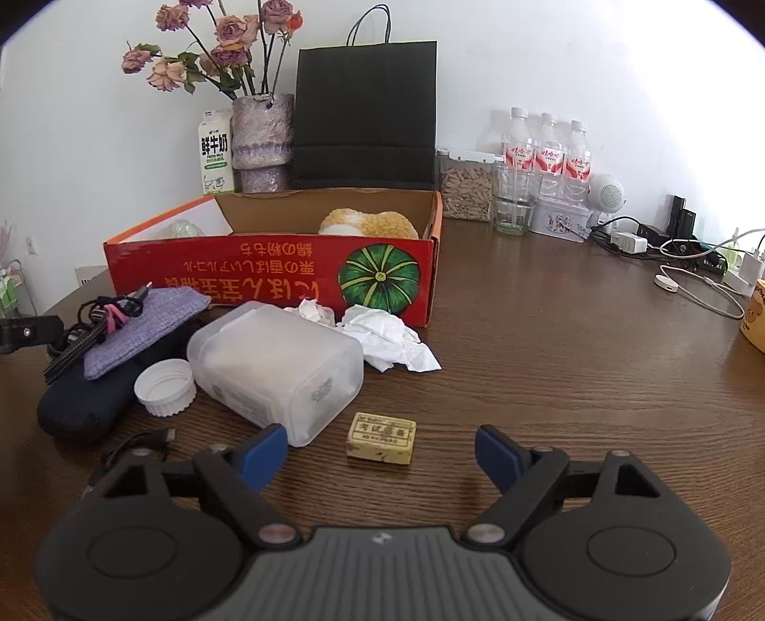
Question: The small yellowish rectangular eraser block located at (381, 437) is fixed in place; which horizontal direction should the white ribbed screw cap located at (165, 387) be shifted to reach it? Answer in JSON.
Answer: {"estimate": "right"}

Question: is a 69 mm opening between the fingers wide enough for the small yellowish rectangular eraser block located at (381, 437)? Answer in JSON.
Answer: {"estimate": true}

